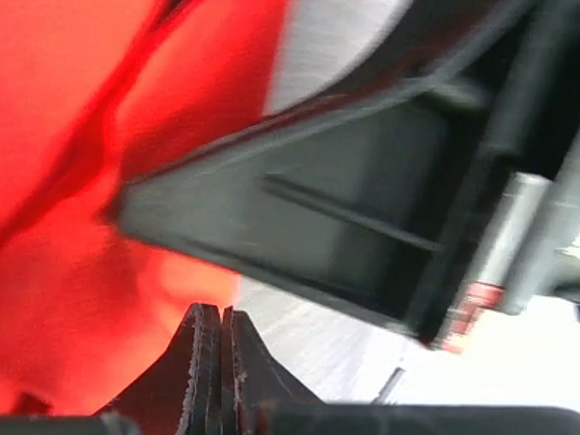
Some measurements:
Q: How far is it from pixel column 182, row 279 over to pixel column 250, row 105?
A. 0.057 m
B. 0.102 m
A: A
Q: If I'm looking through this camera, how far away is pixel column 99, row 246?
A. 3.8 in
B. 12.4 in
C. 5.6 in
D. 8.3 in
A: C
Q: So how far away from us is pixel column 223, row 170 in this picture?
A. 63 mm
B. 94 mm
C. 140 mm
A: C
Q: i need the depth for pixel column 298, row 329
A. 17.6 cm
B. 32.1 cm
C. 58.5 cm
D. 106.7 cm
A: B
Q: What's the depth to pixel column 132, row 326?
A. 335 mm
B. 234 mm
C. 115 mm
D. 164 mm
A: D
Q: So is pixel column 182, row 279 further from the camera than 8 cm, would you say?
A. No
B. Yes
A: B
